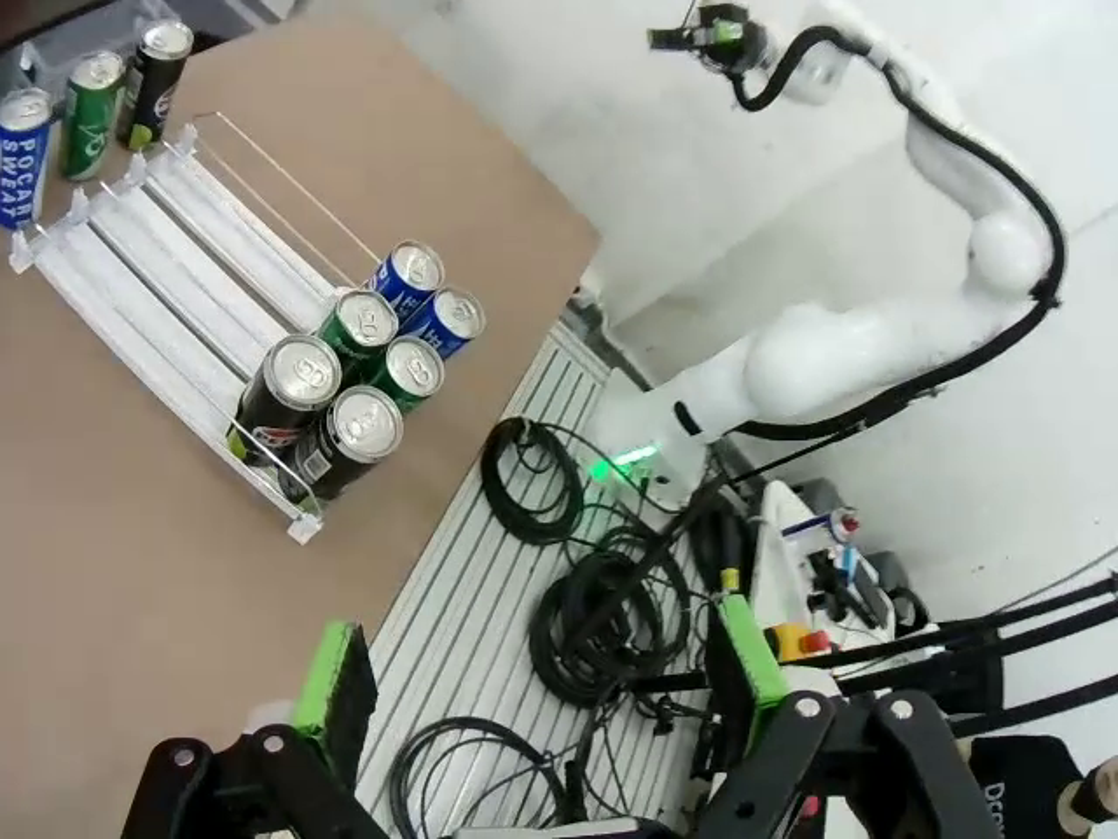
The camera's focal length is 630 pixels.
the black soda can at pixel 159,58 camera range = 42.6 centimeters.
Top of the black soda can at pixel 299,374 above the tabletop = 14.9 centimeters.
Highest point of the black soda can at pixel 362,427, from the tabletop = 15.0 centimeters.
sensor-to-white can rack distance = 50.9 centimeters.
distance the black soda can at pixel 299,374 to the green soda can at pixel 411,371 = 9.6 centimeters.
